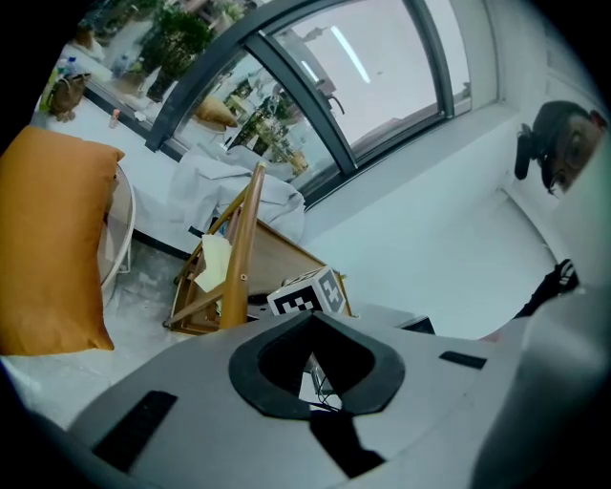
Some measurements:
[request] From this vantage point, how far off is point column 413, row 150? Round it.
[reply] 63 centimeters
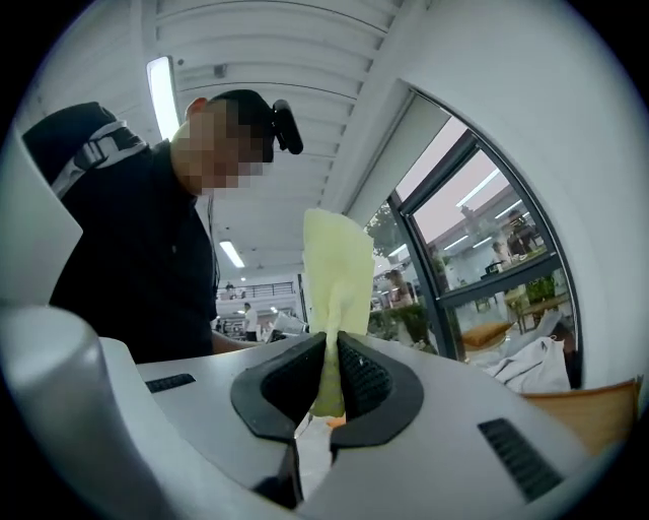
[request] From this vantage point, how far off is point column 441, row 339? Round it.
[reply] 91 centimeters
